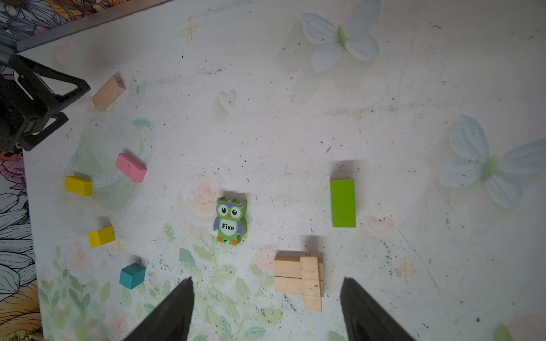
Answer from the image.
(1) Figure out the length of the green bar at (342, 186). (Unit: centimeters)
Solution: Approximately 6.0 cm.
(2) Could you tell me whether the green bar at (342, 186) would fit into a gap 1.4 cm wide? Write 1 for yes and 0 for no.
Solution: 0
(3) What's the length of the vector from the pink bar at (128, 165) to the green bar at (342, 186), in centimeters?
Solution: roughly 39.0 cm
